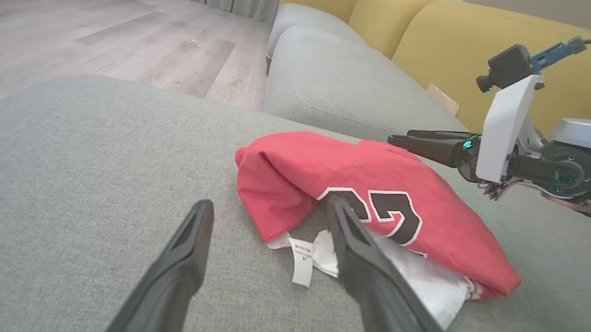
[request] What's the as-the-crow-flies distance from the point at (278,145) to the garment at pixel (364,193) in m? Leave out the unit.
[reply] 0.079
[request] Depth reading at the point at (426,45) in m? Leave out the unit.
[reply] 1.360
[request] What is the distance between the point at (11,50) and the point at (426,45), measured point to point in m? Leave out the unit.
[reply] 1.784
